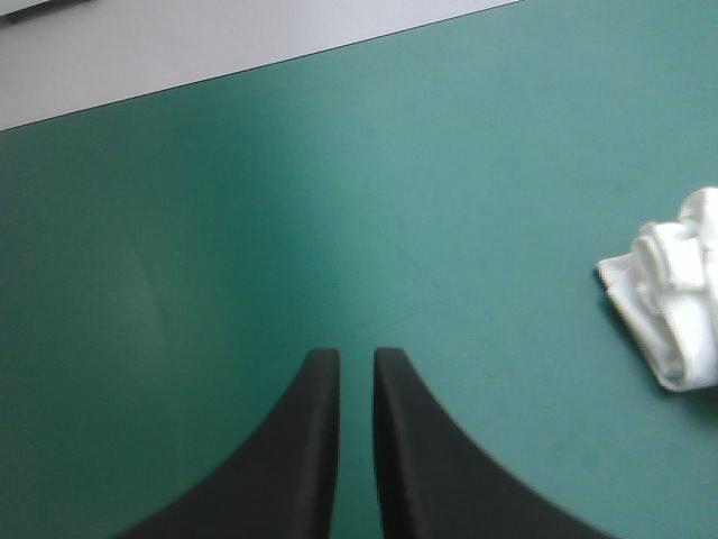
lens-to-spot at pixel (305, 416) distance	8.7 cm
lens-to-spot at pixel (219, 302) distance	48.8 cm
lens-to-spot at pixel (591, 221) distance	48.8 cm
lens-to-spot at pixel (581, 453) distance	39.9 cm
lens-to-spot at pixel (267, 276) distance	49.5 cm
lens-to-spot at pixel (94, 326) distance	48.9 cm
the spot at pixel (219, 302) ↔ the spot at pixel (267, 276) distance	4.7 cm
